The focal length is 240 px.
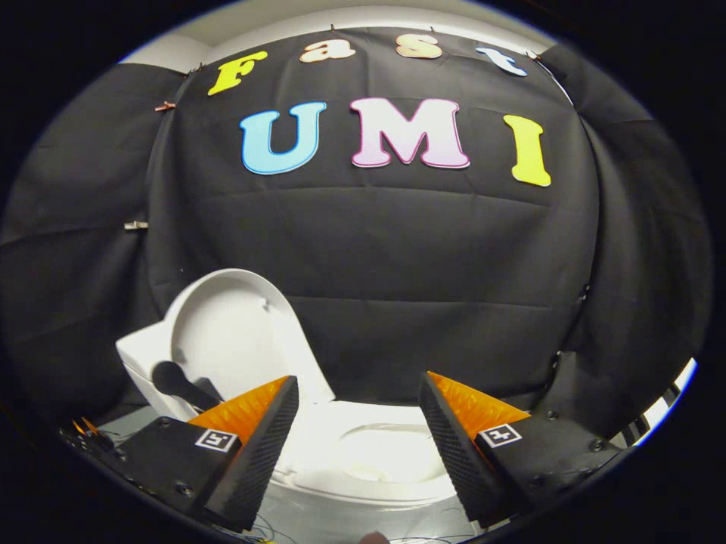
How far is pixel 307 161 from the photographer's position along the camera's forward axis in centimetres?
73.5

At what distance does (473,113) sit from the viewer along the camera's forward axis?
619 millimetres

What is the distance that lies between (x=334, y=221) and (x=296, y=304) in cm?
36.8

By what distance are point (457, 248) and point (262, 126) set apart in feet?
2.894

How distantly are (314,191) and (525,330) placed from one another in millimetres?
982

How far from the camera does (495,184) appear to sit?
681mm

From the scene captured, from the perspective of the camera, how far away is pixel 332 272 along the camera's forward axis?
82.3 centimetres

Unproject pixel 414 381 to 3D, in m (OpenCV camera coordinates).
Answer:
(0.213, 0.513, 0.882)

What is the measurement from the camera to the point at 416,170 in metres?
0.710

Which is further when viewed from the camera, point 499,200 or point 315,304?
point 315,304

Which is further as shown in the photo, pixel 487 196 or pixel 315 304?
pixel 315 304

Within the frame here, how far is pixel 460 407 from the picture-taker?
0.100 meters

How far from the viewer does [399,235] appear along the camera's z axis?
767 millimetres

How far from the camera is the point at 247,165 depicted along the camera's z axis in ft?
2.471

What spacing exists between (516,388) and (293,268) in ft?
3.767

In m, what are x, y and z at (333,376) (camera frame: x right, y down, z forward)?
(-0.119, 0.497, 0.919)

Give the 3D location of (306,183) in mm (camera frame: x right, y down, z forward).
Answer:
(-189, -346, 761)

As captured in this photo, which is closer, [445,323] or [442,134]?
[442,134]

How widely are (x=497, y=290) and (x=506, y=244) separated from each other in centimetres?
18.6

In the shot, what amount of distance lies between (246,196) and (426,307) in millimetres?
797

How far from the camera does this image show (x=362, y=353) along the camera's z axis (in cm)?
87.8
